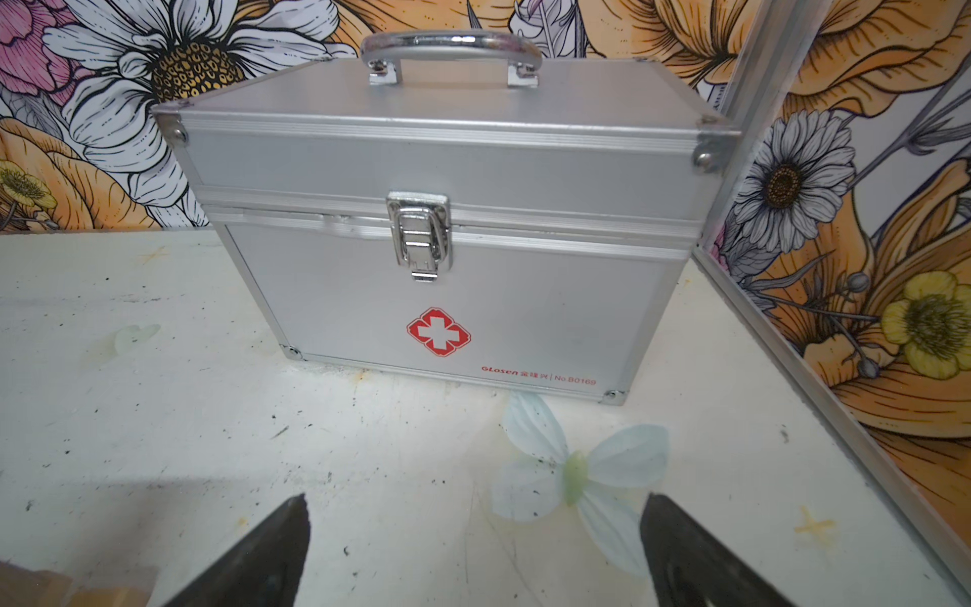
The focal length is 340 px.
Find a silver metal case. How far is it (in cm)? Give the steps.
Pixel: (456, 222)
Endpoints: (183, 169), (695, 241)
Size in pixels = sqrt((695 - 183)^2 + (241 - 169)^2) = 517 px
Physical size ≈ 24.8 cm
Depth = focal length * physical size / size in pixels = 340 * 24.8 / 517 = 16.3 cm
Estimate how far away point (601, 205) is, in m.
0.146
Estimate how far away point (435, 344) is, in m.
0.222
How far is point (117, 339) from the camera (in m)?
0.287
